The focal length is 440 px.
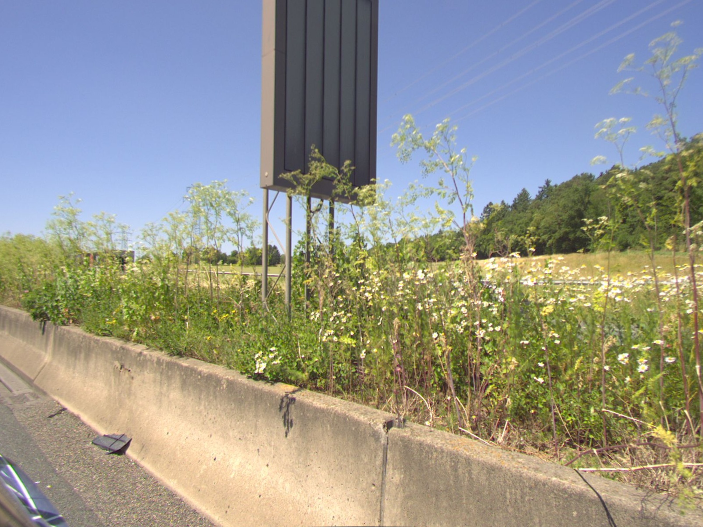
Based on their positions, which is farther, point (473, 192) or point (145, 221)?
point (145, 221)

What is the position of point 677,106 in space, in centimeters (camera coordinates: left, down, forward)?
(-114, -54, 150)

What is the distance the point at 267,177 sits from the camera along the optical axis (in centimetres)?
345

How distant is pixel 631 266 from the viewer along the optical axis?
1650 mm

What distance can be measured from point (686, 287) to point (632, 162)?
1.89 ft

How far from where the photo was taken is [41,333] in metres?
6.26

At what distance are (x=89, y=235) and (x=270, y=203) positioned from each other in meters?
4.26

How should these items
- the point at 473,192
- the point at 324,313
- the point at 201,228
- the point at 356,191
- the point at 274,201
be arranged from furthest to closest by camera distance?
the point at 201,228
the point at 324,313
the point at 274,201
the point at 356,191
the point at 473,192

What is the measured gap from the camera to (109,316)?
478 cm

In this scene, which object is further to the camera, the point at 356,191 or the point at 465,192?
the point at 356,191

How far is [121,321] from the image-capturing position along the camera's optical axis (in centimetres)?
454

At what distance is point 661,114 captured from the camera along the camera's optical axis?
1.55 m

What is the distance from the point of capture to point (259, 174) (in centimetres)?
348

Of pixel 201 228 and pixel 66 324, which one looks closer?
pixel 201 228

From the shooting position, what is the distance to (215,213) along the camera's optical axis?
4.80m

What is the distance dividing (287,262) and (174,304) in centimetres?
126

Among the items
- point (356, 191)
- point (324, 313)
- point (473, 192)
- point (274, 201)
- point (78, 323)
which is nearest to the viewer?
point (473, 192)

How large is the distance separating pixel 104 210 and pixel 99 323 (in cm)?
253

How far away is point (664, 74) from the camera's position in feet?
4.54

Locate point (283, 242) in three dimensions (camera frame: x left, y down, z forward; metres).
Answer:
(0.58, -0.17, 3.73)

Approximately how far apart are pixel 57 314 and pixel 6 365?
2.11 meters

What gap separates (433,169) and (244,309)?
8.79 feet

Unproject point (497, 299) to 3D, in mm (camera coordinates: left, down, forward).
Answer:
(-803, 195, 2389)
